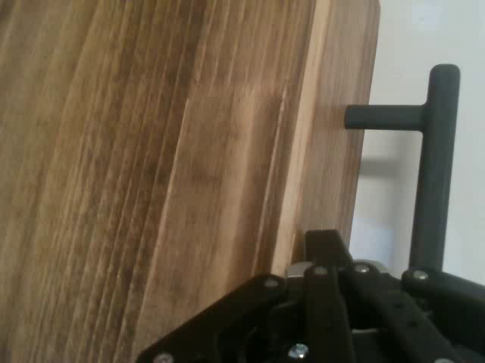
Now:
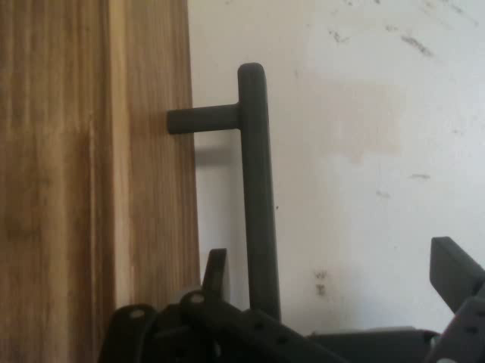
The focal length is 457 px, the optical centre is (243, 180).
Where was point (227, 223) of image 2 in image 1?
[384, 237]
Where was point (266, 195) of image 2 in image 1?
[442, 200]
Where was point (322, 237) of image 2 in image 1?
out of view
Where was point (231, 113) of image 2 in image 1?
[415, 114]
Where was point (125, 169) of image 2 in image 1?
[305, 139]
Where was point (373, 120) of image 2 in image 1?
out of view
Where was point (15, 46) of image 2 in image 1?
[231, 16]
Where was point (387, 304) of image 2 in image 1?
out of view
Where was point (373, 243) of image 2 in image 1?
out of view
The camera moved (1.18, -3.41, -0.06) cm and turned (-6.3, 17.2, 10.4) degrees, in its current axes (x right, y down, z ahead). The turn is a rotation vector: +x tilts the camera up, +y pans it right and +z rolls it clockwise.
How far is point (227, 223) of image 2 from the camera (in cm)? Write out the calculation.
Match in image 1: (384, 237)
Lens distortion: small
Without the rotation = (384, 237) rotated by (6.3, -17.2, -10.4) degrees = (246, 172)
Disparity in y = 172 - 223 = -51 px
Pixels from centre = 172 - 180 = -8 px
Depth = (focal length * move down - pixels from centre * move ahead) / disparity = (457 * (-3.41) - (-8) * (-0.06)) / (-51) = (-1558.37 - 0.48) / (-51) = -1558.85 / (-51) = 30.6 cm
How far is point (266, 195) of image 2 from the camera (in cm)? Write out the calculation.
Match in image 1: (442, 200)
Lens distortion: small
Without the rotation = (442, 200) rotated by (6.3, -17.2, -10.4) degrees = (291, 128)
Disparity in y = 128 - 195 = -67 px
Pixels from centre = 128 - 180 = -52 px
Depth = (focal length * move down - pixels from centre * move ahead) / disparity = (457 * (-3.41) - (-52) * (-0.06)) / (-67) = (-1558.37 - 3.12) / (-67) = -1561.49 / (-67) = 23.3 cm
